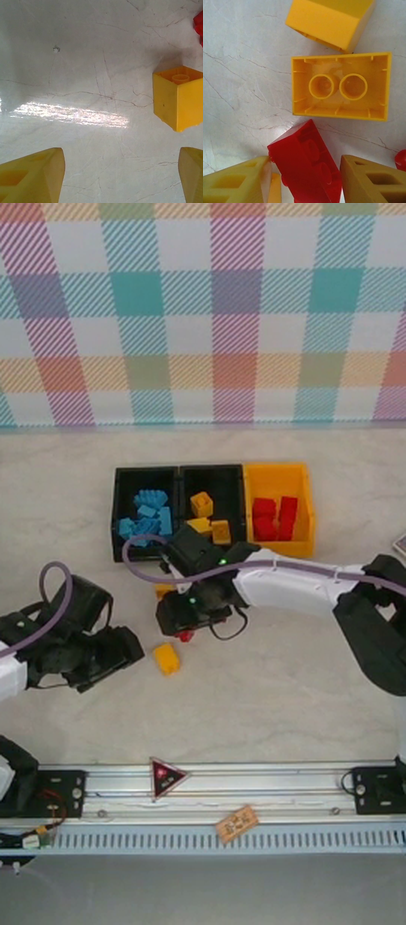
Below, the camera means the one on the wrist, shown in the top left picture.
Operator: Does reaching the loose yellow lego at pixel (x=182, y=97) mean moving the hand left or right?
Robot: Right
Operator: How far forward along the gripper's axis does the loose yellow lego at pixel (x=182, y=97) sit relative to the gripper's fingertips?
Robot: Around 0.051m
